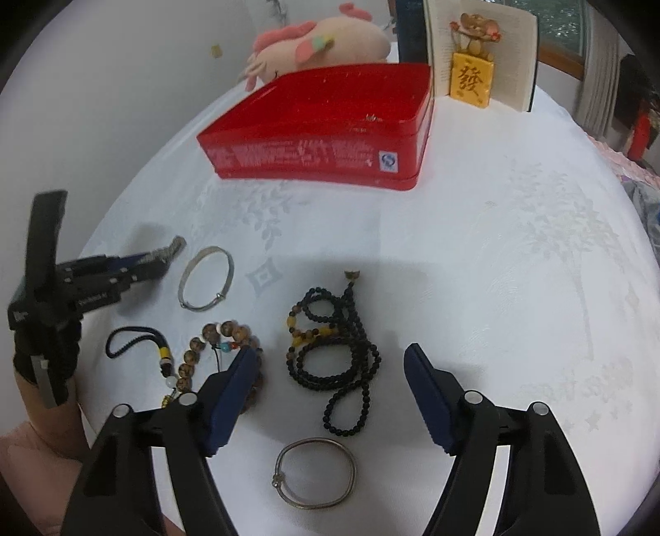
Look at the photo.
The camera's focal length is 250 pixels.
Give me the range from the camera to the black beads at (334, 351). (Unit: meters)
0.150 m
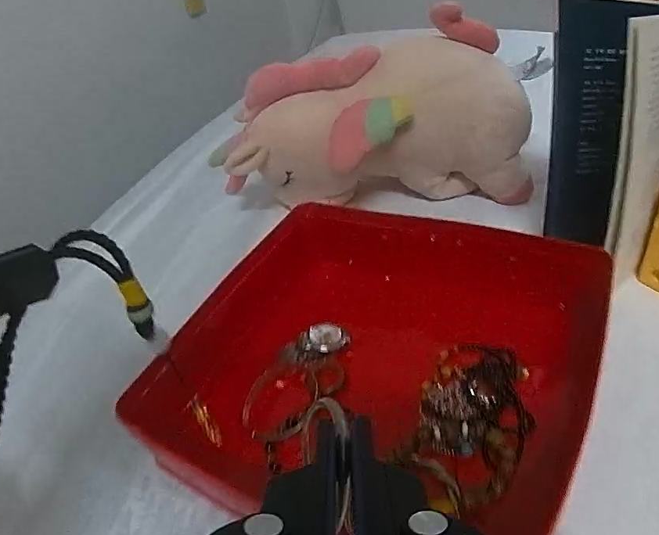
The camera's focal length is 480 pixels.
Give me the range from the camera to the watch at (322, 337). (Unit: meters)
0.344 m
